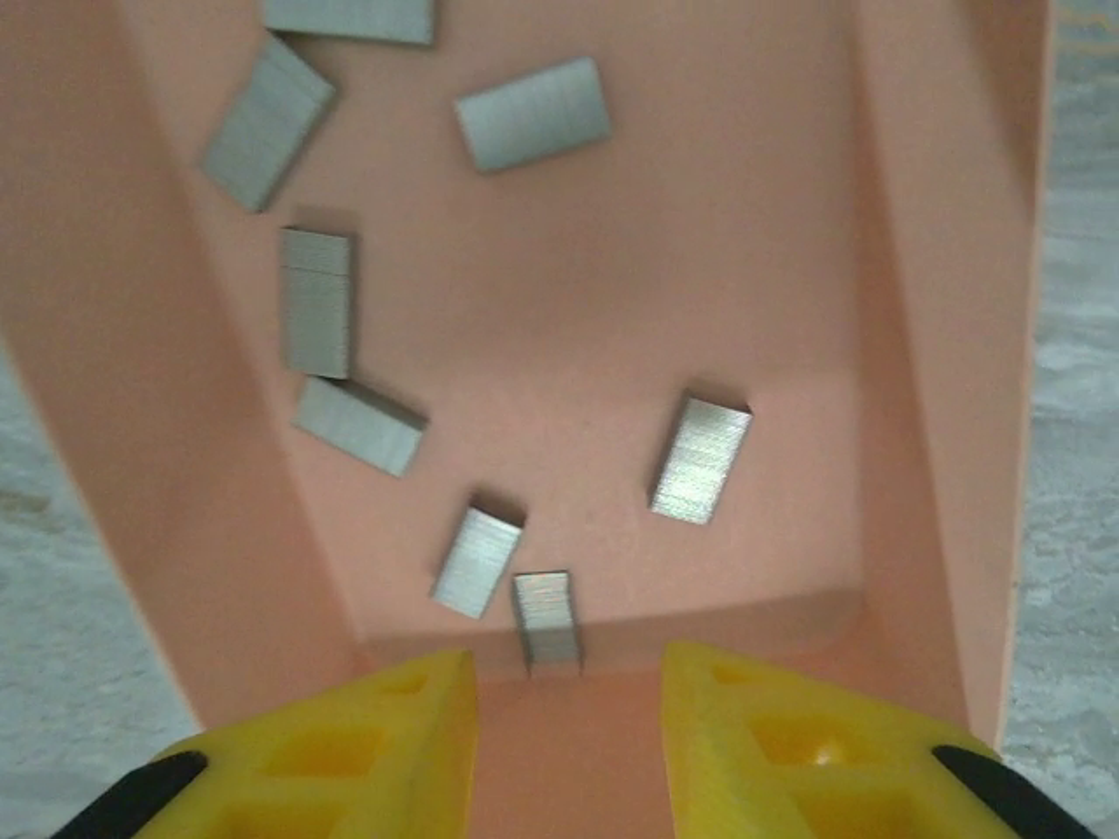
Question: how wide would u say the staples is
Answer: 0.5in

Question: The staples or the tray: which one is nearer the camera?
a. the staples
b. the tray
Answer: b

